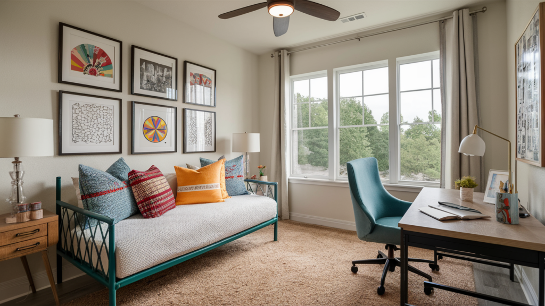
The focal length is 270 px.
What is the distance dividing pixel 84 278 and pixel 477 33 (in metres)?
4.75

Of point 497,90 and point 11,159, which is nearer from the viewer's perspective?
point 11,159

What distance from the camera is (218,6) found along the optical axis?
3047 mm

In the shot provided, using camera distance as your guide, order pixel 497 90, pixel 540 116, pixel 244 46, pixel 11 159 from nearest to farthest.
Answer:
pixel 540 116 → pixel 11 159 → pixel 497 90 → pixel 244 46

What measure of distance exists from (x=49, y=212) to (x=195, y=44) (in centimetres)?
254

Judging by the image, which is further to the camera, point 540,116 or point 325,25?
point 325,25

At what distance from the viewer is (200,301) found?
204 cm

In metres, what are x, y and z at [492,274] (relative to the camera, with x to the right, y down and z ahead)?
(1.96, 1.09, 2.43)

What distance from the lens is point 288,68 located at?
4.34 m

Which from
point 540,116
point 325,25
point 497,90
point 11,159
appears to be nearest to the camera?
point 540,116

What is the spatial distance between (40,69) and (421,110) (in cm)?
404

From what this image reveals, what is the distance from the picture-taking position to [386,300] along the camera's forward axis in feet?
6.65

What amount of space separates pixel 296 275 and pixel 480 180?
7.50ft

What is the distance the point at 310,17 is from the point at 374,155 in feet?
6.62

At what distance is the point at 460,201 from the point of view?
84.0 inches

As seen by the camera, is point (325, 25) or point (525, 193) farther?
point (325, 25)

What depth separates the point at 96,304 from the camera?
6.59ft

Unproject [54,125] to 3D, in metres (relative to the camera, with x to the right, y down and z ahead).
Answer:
(-1.88, -0.24, 2.33)

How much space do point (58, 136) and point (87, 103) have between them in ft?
1.24

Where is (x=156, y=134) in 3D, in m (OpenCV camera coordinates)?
(-1.33, -0.22, 3.12)

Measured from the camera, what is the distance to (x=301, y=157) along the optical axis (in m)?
4.47

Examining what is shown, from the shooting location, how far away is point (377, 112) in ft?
12.5

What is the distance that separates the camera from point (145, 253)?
1871 mm
